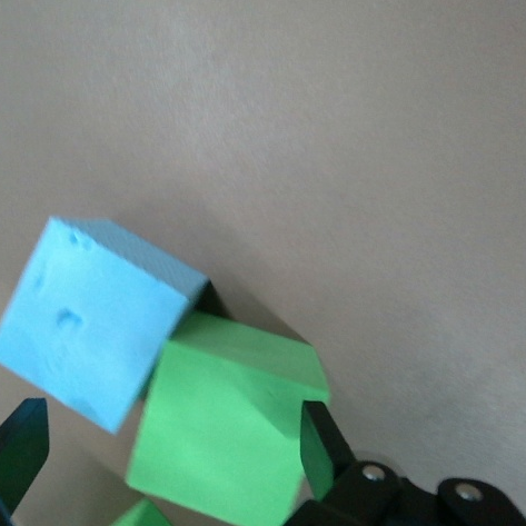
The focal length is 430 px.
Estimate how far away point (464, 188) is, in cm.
18.9
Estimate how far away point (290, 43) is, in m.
0.193
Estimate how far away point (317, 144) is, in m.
0.196
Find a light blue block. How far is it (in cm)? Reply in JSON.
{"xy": [100, 298], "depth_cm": 15.6}
